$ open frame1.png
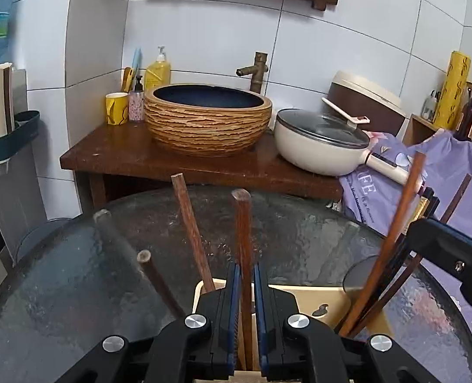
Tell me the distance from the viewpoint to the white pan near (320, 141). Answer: about 63.1 cm
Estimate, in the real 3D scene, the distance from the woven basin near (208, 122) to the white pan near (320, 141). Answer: about 28.1 cm
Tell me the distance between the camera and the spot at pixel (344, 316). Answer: about 19.8 cm
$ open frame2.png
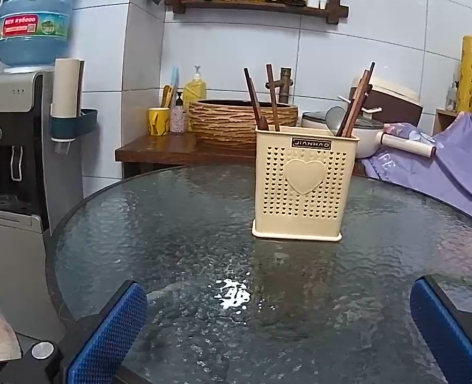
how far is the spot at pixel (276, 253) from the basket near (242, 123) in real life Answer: about 61.8 cm
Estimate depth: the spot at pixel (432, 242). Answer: about 46.5 cm
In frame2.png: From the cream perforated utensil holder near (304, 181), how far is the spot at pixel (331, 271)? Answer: about 12.9 cm
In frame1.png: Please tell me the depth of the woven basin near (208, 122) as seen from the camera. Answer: about 62.4 cm
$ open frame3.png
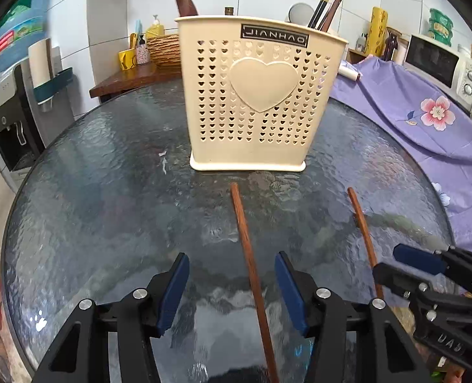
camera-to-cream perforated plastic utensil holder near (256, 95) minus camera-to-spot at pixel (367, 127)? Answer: about -21.7 cm
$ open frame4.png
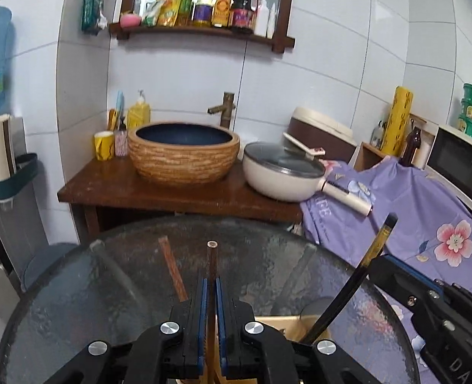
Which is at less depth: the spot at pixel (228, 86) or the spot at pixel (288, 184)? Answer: the spot at pixel (288, 184)
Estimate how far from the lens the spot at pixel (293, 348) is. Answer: about 6.8 cm
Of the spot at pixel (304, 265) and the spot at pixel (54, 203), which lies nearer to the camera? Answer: the spot at pixel (304, 265)
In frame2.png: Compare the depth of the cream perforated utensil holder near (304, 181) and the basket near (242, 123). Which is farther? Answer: the basket
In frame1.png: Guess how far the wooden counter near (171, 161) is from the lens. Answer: about 67.4 cm
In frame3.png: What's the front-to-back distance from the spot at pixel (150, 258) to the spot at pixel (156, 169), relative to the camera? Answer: about 7.1 cm
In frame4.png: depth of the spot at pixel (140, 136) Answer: about 77.6 cm
